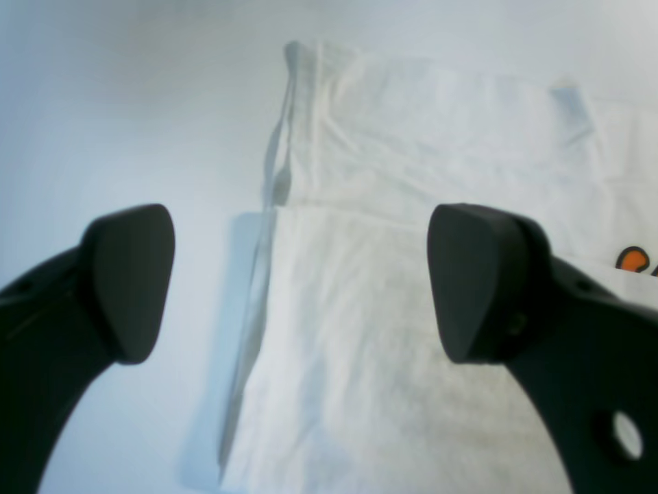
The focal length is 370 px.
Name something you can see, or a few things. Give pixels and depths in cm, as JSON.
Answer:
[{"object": "large white soft cotton T-shirt", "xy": [413, 289], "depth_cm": 24.5}, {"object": "glossy white tabletop", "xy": [37, 136], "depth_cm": 22.5}]

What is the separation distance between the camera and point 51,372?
63 millimetres

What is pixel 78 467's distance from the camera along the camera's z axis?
0.179 meters

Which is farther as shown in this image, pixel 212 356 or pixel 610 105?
pixel 610 105

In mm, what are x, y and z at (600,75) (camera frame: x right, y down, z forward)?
(238, -150, 338)

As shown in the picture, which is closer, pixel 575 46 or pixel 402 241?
pixel 402 241

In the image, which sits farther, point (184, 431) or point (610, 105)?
point (610, 105)

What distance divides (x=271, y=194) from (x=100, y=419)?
16.0 centimetres

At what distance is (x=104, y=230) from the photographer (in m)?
0.073

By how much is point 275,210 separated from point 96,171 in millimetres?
115

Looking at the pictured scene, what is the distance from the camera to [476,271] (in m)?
0.079

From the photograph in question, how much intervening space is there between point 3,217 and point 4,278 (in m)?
0.038

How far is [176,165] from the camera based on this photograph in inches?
9.37

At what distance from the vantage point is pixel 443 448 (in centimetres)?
21.9

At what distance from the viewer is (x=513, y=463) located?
0.738 ft

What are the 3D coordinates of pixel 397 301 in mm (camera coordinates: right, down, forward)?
(44, 35, 240)

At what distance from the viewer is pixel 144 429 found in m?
0.191

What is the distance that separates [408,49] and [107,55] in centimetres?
22.5
